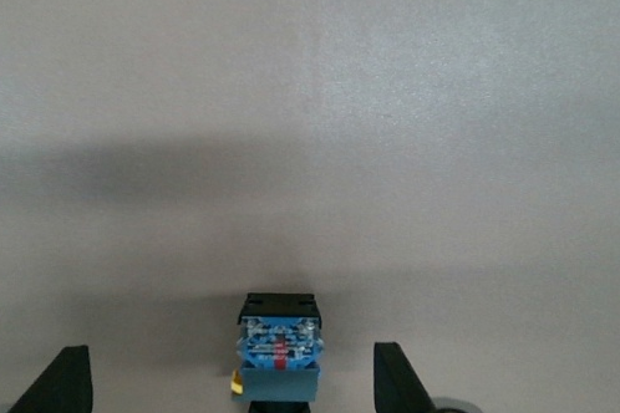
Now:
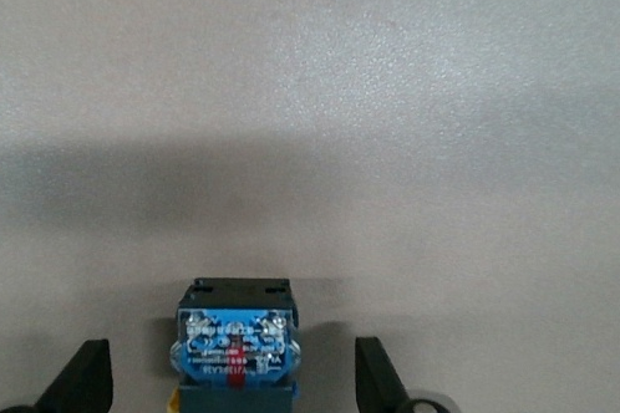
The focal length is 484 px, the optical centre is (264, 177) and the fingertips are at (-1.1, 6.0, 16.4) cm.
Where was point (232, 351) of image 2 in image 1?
[278, 345]
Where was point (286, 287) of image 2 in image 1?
[313, 301]
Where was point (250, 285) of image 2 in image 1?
[288, 298]
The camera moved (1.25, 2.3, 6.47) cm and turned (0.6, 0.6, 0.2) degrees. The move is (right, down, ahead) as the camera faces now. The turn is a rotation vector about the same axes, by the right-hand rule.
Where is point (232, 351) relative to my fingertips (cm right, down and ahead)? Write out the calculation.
Match in image 1: (278, 345)
Lens distortion: small
Without the rotation = (278, 345) rotated by (-0.6, -0.6, -0.2) degrees = (274, 351)
Disparity in x = 274 - 232 = 42 px
Pixels from centre = 274 - 264 = 10 px
Depth = (focal length * move right - pixels from centre * move ahead) / disparity = (484 * 1.25 - 10 * 6.47) / 42 = (605 - 64.7) / 42 = 540.3 / 42 = 12.9 cm
Right of the camera = (x - centre x) * depth / focal length = (232 - 264) * 12.9 / 484 = -0.9 cm
Down from the camera = (y - centre y) * depth / focal length = (351 - 177) * 12.9 / 484 = 4.6 cm
From the fingertips = (right, down, depth) - fingertips = (-0.9, 4.6, 12.9) - (-1.1, 6.0, 16.4) = (0.2, -1.4, -3.5) cm
Between the fingers? maybe
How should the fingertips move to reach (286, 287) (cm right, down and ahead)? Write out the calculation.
Match in image 1: (313, 301)
Lens distortion: small
Without the rotation = (313, 301) rotated by (-0.6, -0.6, -0.2) degrees = (308, 306)
Disparity in x = 308 - 286 = 22 px
Pixels from centre = 308 - 264 = 44 px
Depth = (focal length * move right - pixels from centre * move ahead) / disparity = (484 * 1.25 - 44 * 6.47) / 22 = (605 - 284.68) / 22 = 320.32 / 22 = 14.6 cm
Right of the camera = (x - centre x) * depth / focal length = (286 - 264) * 14.6 / 484 = 0.7 cm
Down from the camera = (y - centre y) * depth / focal length = (287 - 177) * 14.6 / 484 = 3.3 cm
From the fingertips = (right, down, depth) - fingertips = (0.7, 3.3, 14.6) - (-1.1, 6.0, 16.4) = (1.8, -2.7, -1.8) cm
Between the fingers? no
